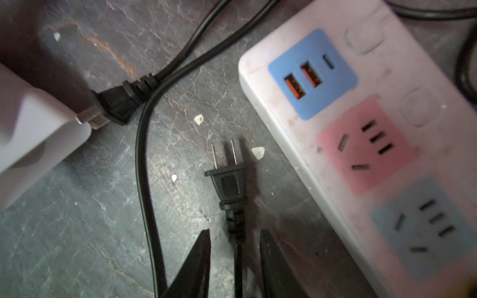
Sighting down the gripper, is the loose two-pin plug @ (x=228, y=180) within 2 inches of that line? yes
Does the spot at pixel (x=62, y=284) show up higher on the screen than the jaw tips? no
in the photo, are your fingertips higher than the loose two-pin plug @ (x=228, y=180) no
